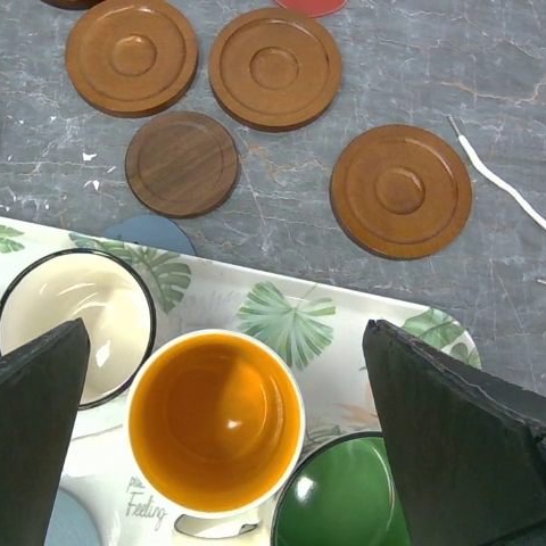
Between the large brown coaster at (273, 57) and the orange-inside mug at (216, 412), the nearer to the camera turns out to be the orange-inside mug.
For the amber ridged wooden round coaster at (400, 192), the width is 4.3 in.
